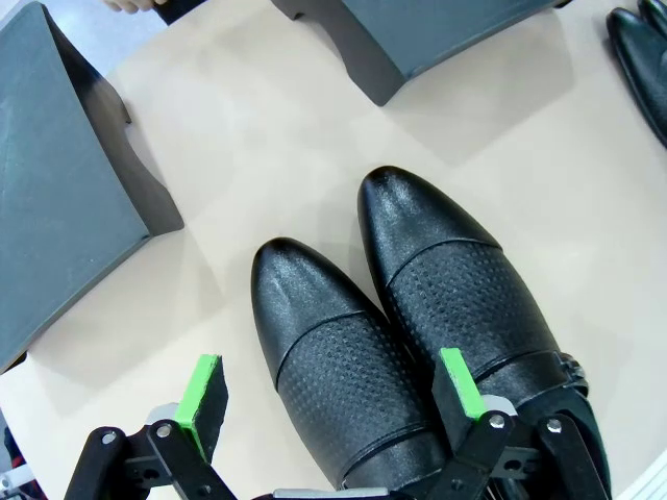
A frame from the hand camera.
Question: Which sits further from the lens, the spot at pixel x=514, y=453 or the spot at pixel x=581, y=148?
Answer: The spot at pixel x=581, y=148.

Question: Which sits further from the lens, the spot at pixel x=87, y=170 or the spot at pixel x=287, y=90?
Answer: The spot at pixel x=287, y=90.

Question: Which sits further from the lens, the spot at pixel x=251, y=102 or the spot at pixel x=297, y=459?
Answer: The spot at pixel x=251, y=102.

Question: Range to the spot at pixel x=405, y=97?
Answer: 26.3 cm.

